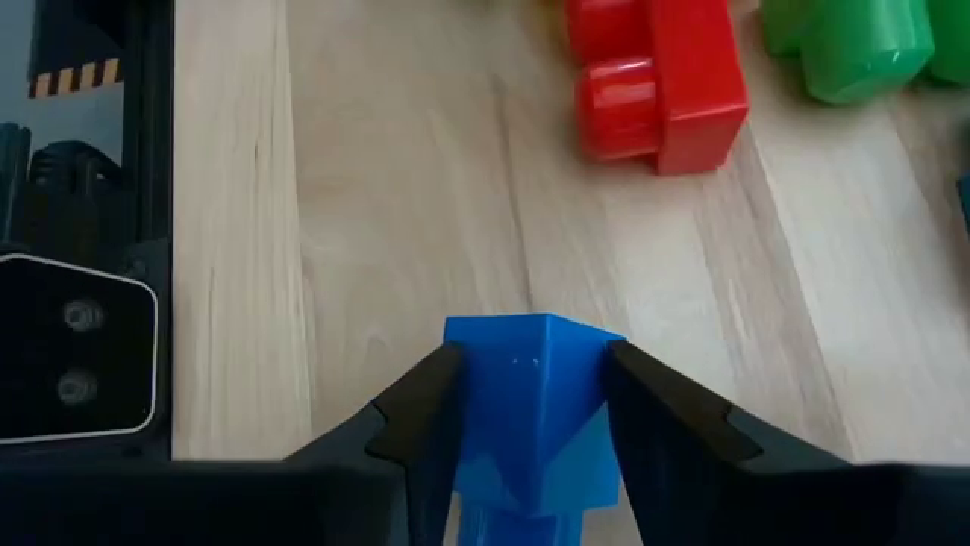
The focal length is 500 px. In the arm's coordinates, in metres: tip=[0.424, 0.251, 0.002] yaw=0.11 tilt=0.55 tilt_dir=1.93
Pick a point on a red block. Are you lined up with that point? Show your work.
Red block: pixel (661, 96)
Where the gripper would land: (536, 360)
Gap right in the picture ≈ 0.029 m
Gap up in the picture ≈ 0.058 m
Picture right, in the arm's axes = (cos(yaw), sin(yaw)) = (cos(0.11), sin(0.11)) = (0.994, 0.110)
Picture up, in the arm's axes = (-sin(yaw), cos(yaw)) = (-0.110, 0.994)
Move = gap right * picture right + gap up * picture up = 0.029 * (0.994, 0.110) + 0.058 * (-0.110, 0.994) = (0.022, 0.061) m
Target = tip + move = (0.424, 0.251) + (0.022, 0.061) = (0.446, 0.312) m
Length of the move = sqrt(0.022^2 + 0.061^2) = 0.065 m
Lined up (within 0.02 m)? 0.065 >= 0.02, so no
